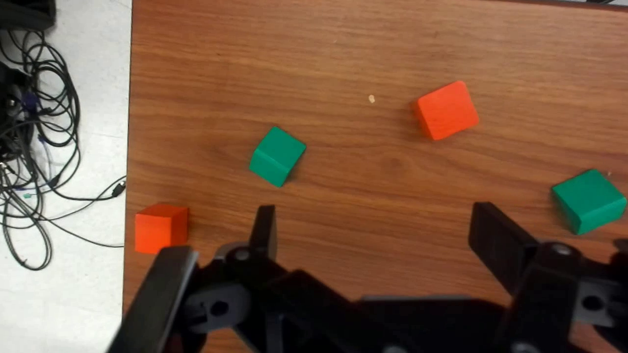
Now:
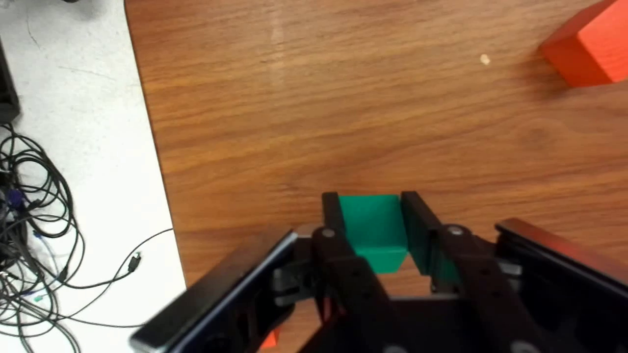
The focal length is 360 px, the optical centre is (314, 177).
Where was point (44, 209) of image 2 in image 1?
[53, 118]
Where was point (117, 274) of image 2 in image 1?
[102, 195]
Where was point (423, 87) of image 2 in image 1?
[324, 106]
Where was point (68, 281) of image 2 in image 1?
[57, 189]
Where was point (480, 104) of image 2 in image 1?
[360, 129]
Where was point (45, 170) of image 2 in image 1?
[62, 83]
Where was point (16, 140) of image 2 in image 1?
[44, 49]
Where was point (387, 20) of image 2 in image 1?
[311, 51]
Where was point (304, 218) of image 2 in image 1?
[219, 174]
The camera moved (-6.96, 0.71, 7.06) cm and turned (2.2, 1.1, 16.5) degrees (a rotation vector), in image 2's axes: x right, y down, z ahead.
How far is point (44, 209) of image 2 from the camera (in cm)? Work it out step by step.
Match in image 1: (53, 118)
Lens distortion: small
With the camera's turn undone = (53, 118) rotated by (-2.2, -1.1, -16.5) degrees = (39, 210)
Disparity in x = 39 − 44 = -5 px, too small to triangulate
Depth ≈ 105.7 cm
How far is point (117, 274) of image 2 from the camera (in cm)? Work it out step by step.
Match in image 1: (102, 195)
Lens distortion: small
With the camera's turn undone = (102, 195) rotated by (-2.2, -1.1, -16.5) degrees = (108, 271)
Disparity in x = 108 − 117 = -9 px, too small to triangulate
Depth ≈ 107.7 cm
